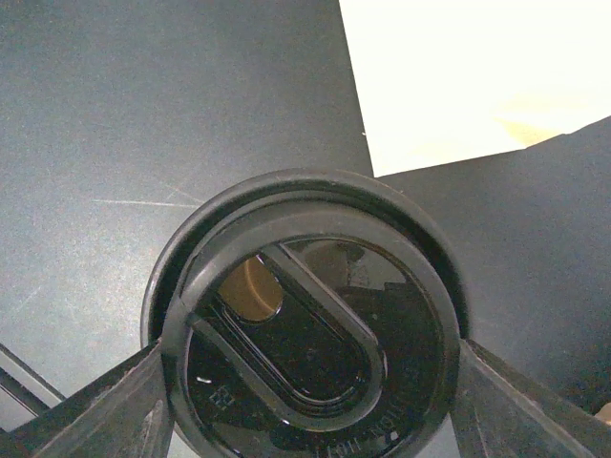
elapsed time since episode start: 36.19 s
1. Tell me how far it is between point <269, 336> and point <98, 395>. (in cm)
3.6 centimetres
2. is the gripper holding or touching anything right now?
It appears to be gripping a round black lidded object between its two dark fingers.
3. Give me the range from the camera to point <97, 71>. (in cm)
25.0 centimetres
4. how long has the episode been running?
It has been running for 36.19 s.
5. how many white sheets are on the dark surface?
There is one white sheet, at the top right.
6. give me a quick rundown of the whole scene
A round, glossy black lid with a raised oblong loop fills the lower middle of the view, with dark gripper parts on either side. The surface behind it is dark grey with a few light scratches. A white, paper-like sheet lies at the top right.
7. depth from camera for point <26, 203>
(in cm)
24.8 centimetres
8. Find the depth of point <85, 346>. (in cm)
24.8 centimetres
